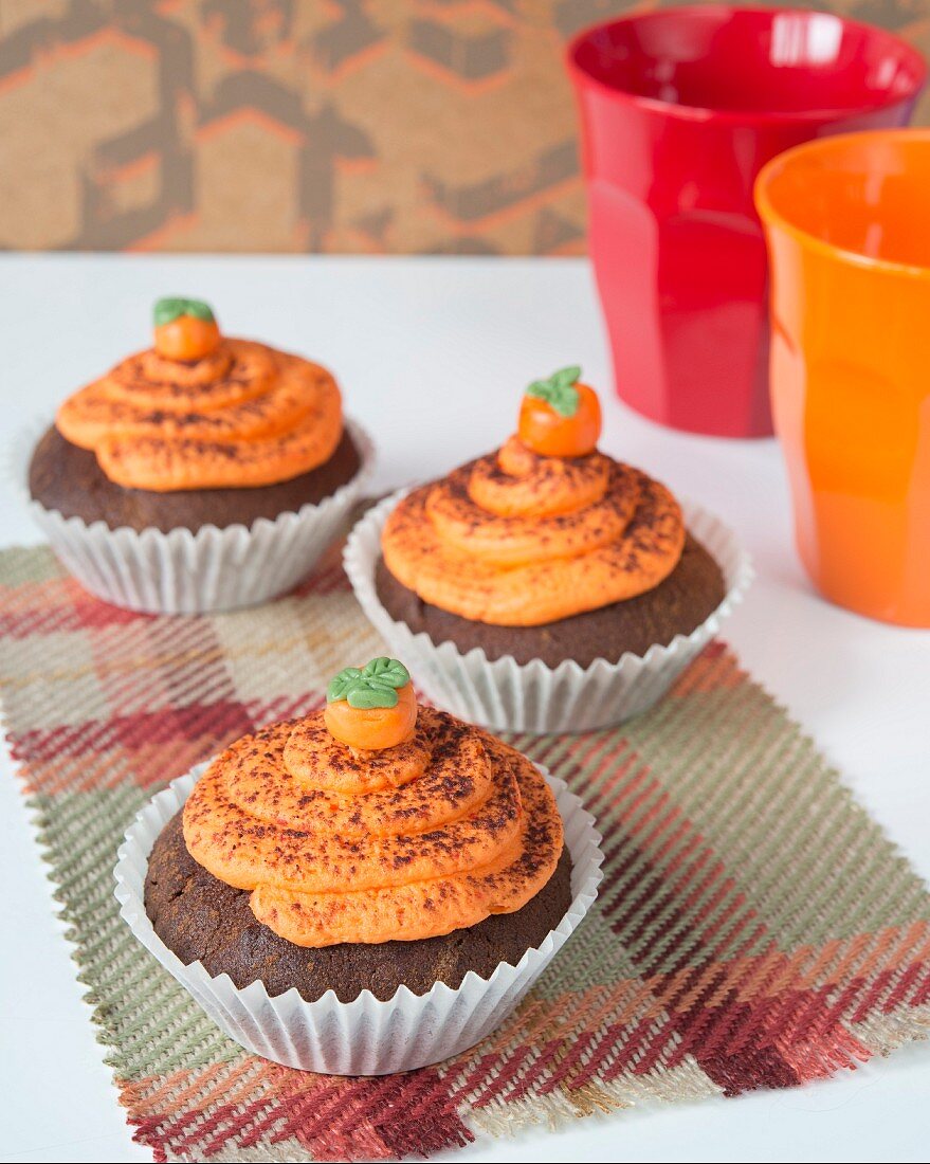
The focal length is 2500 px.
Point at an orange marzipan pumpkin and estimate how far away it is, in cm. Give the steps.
Position in the image: (372, 722)
Edges: (328, 728), (416, 716)
Span in pixels = √((416 − 328)² + (728 − 716)²) = 89 px
Actual span ≈ 1.4 cm
Depth = focal length × actual span ÷ span in pixels = 2500 × 1.4 ÷ 89 = 39.3 cm
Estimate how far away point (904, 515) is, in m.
0.497
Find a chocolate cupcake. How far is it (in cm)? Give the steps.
Position in the image: (364, 879)
Edges: (124, 899), (599, 854)
Span in pixels = √((599 − 124)² + (899 − 854)²) = 477 px
Actual span ≈ 7.4 cm
Depth = focal length × actual span ÷ span in pixels = 2500 × 7.4 ÷ 477 = 38.8 cm
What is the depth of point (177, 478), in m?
0.497
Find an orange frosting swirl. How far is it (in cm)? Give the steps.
Position in the image: (376, 830)
Edges: (184, 826), (561, 834)
Span in pixels = √((561 − 184)² + (834 − 826)²) = 377 px
Actual span ≈ 5.9 cm
Depth = focal length × actual span ÷ span in pixels = 2500 × 5.9 ÷ 377 = 39.1 cm
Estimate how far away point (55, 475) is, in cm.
51.1
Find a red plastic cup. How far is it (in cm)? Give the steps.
Position in the image: (700, 184)
Edges: (649, 415), (757, 10)
Span in pixels = √((757 − 649)² + (415 − 10)²) = 419 px
Actual span ≈ 9.7 cm
Depth = focal length × actual span ÷ span in pixels = 2500 × 9.7 ÷ 419 = 57.9 cm
